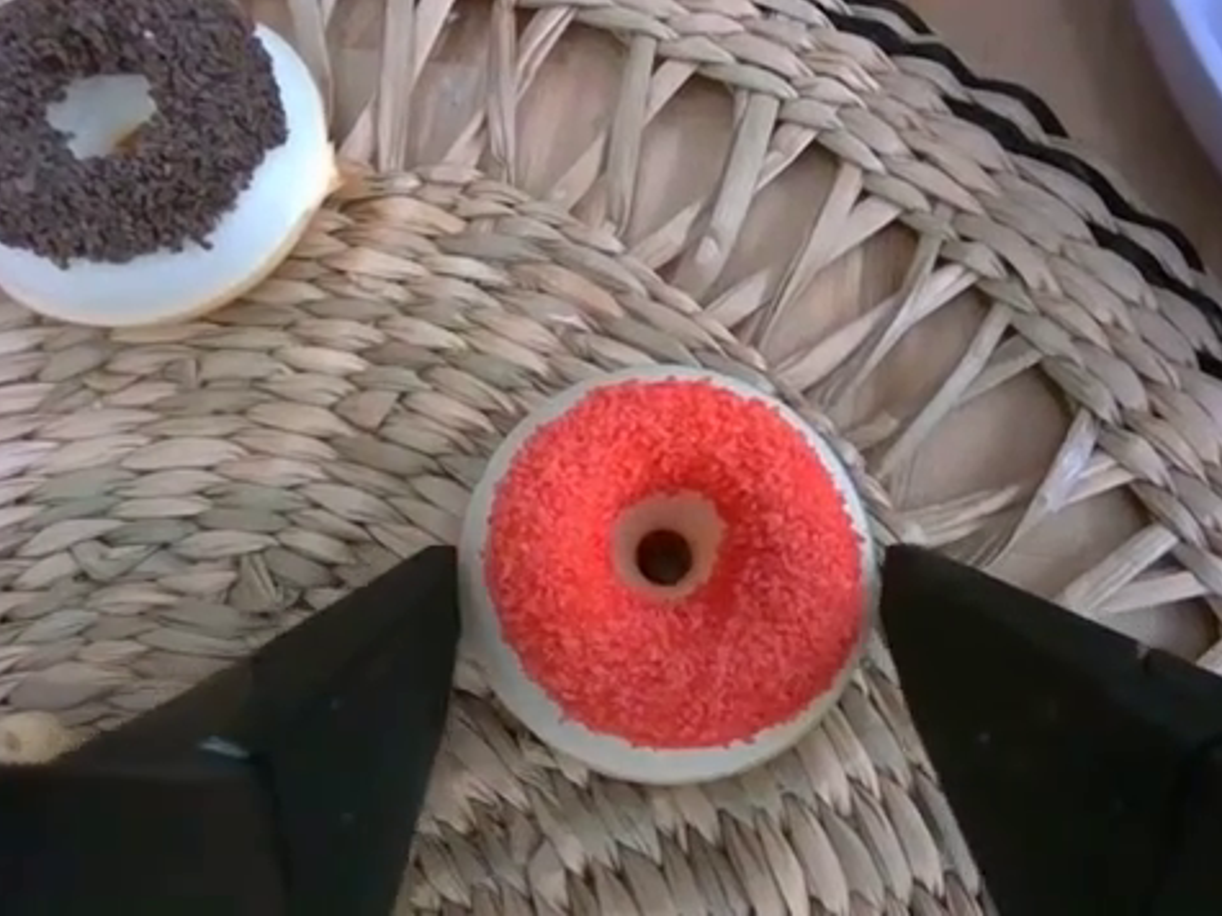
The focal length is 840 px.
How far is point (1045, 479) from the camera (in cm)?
11.8
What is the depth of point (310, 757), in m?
0.062
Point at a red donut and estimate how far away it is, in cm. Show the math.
Pixel: (675, 582)
Edges: (484, 563), (860, 563)
Span in the image = 860 - 484 = 376 px
Real span ~ 4.2 cm
Distance = focal length * real span / span in the image = 840 * 4.2 / 376 = 9.4 cm
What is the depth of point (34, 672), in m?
0.110
